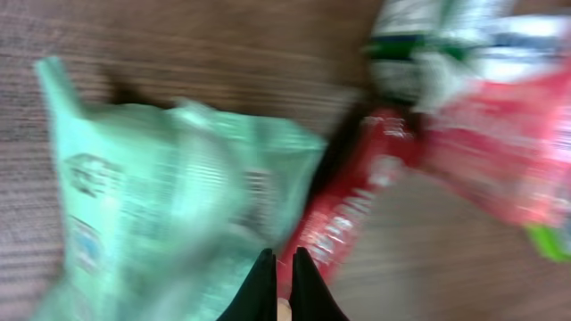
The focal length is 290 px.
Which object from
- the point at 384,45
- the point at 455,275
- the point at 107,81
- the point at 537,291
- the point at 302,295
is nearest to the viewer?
the point at 302,295

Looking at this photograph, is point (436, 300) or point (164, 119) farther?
point (436, 300)

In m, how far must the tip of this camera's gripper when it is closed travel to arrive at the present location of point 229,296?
0.03

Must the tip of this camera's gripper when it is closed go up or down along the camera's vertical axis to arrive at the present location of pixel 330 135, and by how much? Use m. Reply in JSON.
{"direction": "up", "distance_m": 0.044}

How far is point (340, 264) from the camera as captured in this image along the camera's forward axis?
0.496 feet

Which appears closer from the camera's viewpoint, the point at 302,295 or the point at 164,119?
the point at 302,295

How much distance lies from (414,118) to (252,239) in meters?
0.08

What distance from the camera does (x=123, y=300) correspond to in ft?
0.32

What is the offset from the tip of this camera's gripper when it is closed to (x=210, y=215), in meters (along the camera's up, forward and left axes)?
(0.015, 0.004, 0.025)

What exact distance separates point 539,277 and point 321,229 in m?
0.25

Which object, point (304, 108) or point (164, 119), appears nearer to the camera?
point (164, 119)

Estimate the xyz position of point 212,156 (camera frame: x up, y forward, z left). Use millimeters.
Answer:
(2, 95, 24)

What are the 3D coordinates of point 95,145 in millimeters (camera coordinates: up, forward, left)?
(4, 81, 54)

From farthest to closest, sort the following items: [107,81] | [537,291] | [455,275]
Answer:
[537,291] → [455,275] → [107,81]

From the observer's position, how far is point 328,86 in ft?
0.37

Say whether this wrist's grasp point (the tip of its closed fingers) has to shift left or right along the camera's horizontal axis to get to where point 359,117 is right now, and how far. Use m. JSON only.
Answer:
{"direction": "right", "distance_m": 0.032}

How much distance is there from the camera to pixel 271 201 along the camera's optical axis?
112mm

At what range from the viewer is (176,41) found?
3.49 inches

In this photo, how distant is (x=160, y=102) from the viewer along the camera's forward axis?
9.3 cm

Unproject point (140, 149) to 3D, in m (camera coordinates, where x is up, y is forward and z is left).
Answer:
(0.003, 0.084, 0.042)

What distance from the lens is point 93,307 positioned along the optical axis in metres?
0.10

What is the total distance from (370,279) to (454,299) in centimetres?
9.1

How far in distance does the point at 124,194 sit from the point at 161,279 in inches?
1.40

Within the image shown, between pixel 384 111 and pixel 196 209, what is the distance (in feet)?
0.27

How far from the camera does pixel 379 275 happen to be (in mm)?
167

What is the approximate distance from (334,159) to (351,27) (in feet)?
0.17

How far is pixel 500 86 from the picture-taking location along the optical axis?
4.14 inches
